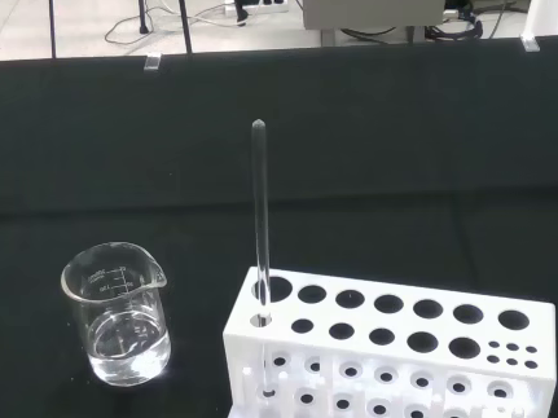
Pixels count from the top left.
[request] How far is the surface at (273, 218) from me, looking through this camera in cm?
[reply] It's roughly 79 cm from the lens.
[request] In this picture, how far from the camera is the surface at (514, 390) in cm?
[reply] The camera is 52 cm from the surface at (514, 390).
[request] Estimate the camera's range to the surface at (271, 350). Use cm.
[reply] 56 cm, roughly.
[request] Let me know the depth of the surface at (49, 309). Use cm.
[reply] Close to 71 cm.
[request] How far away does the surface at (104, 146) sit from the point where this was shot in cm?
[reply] Roughly 90 cm from the viewpoint.
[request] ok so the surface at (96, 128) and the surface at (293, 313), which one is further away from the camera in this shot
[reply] the surface at (96, 128)
